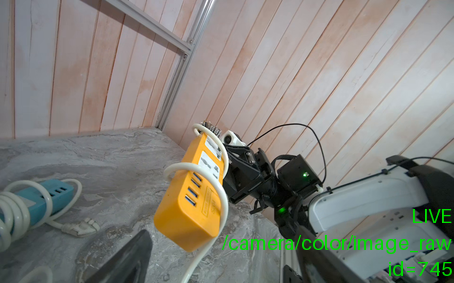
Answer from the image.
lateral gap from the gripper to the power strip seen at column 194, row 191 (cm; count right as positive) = -2.3
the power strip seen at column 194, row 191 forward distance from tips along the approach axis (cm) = 3.7
